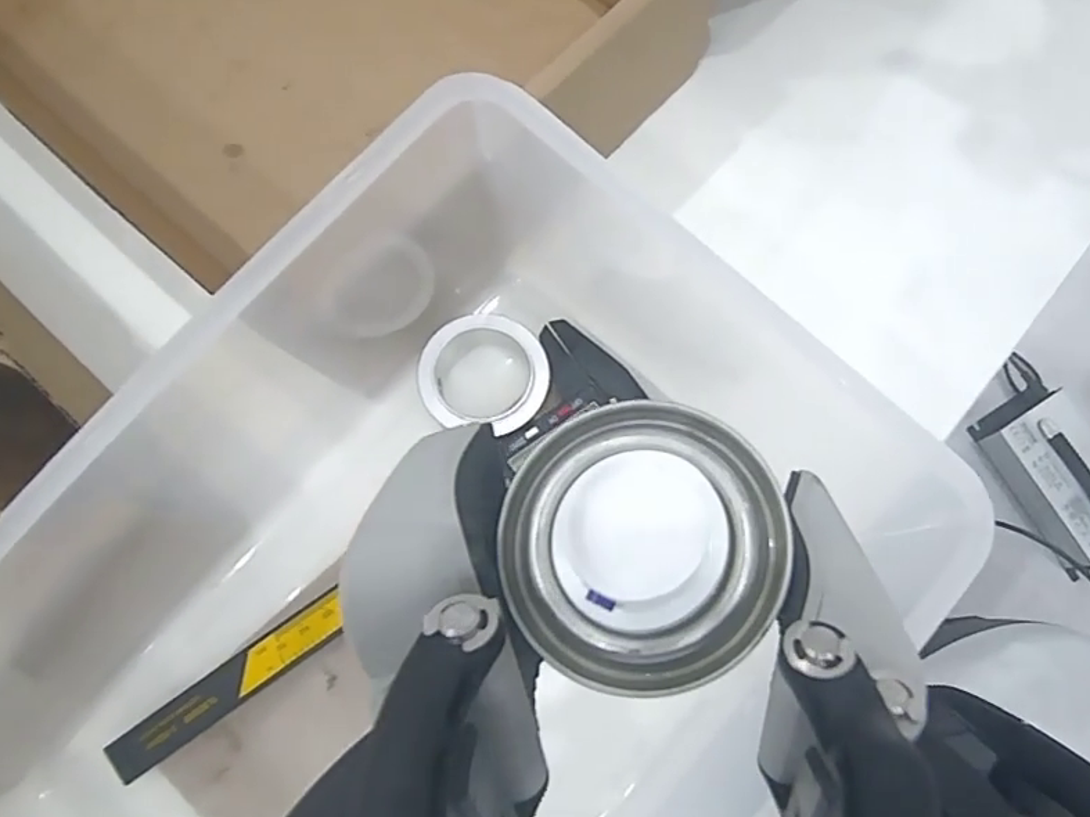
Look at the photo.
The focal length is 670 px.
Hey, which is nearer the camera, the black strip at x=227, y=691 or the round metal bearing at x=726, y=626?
the round metal bearing
